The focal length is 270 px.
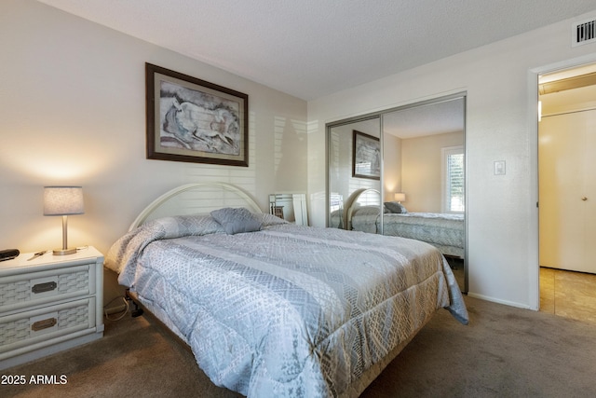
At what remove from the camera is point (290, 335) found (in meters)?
0.91

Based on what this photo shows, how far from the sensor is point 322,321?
968 millimetres

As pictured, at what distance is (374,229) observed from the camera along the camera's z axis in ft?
11.9

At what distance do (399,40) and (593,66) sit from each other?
6.03 feet

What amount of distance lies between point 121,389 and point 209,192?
1.95 m

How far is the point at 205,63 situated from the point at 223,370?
121 inches

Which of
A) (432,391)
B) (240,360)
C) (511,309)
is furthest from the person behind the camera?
(511,309)

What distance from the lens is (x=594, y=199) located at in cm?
343

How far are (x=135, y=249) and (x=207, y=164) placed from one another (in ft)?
4.21

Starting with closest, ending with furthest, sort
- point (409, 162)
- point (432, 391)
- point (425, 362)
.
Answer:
point (432, 391), point (425, 362), point (409, 162)

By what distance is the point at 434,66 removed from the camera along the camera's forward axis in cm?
304

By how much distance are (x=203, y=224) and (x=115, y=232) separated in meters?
0.80

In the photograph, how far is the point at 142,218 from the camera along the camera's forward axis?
2.56m

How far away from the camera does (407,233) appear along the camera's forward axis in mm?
3318

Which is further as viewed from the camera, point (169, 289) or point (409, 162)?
point (409, 162)

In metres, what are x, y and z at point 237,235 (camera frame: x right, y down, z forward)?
(-0.54, 0.33, 2.44)

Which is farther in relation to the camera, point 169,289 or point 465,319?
point 465,319

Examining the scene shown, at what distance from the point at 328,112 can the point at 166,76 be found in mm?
2256

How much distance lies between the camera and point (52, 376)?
1.58 m

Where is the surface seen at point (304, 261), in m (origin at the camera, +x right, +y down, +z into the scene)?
(0.03, 0.34, 1.47)

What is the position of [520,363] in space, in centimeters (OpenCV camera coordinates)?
(138, 103, 168)

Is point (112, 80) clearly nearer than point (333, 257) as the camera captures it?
No

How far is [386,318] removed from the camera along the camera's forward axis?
4.24 ft
